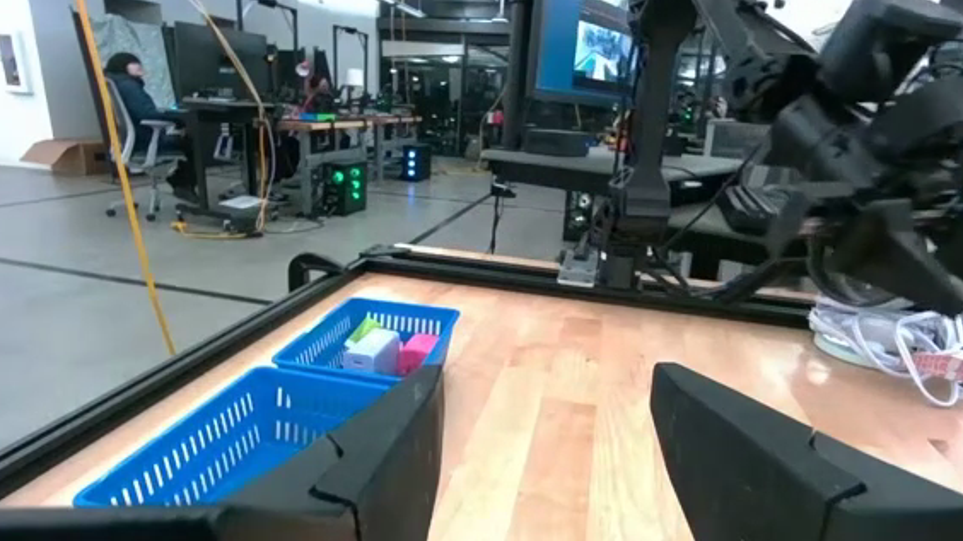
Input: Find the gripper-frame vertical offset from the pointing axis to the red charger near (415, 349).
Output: down: 17.7 centimeters
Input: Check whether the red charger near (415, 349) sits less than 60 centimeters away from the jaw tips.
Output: yes
